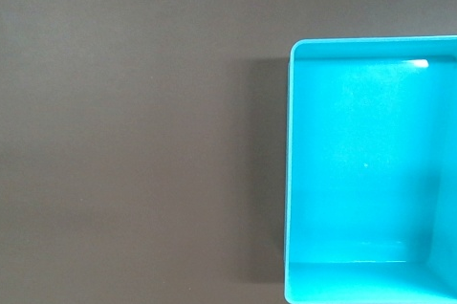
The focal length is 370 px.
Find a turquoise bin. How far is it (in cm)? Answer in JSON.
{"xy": [398, 119], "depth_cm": 50.4}
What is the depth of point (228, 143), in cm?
52.6
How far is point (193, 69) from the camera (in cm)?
50.1
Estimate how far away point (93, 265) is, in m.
0.588
